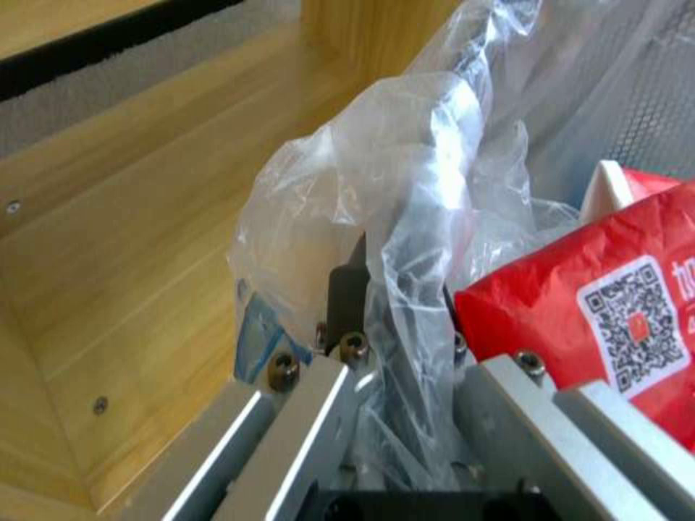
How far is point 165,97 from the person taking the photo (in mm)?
545

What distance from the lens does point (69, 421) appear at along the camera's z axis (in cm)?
33.3

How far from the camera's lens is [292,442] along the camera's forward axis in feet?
0.246

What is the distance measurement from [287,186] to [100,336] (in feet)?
1.098

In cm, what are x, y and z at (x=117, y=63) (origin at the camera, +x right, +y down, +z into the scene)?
(-43.6, -28.6, 66.3)

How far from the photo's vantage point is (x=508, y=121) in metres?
0.207

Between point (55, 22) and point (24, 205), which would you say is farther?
point (24, 205)

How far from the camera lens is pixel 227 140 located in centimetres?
52.7

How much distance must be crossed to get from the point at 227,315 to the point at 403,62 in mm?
389

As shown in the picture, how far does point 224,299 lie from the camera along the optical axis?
419 millimetres

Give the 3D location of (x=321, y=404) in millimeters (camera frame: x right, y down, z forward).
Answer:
(-6, 25, 83)

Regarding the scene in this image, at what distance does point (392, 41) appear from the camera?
0.550m

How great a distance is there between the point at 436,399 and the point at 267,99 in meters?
0.554

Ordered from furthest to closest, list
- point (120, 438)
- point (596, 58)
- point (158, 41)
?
1. point (158, 41)
2. point (120, 438)
3. point (596, 58)

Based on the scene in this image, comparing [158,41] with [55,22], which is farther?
[158,41]

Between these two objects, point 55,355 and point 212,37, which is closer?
point 55,355

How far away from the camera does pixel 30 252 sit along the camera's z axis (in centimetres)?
40.5

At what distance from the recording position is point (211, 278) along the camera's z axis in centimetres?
42.8

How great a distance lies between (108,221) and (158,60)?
0.380 m

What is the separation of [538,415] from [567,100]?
0.184 meters

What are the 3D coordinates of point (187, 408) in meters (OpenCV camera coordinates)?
(-0.162, 0.111, 0.356)

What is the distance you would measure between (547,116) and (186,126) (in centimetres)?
48.5

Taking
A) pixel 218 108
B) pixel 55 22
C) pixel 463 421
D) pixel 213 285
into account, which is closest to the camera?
pixel 463 421
